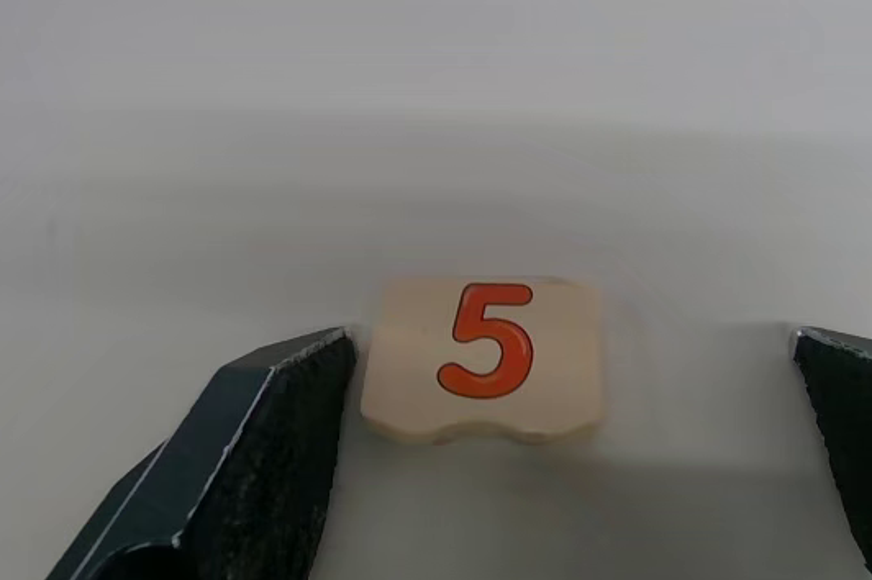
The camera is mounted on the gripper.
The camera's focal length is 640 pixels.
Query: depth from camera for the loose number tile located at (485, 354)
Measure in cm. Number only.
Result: 9.8
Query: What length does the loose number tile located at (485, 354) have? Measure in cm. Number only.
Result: 3.6
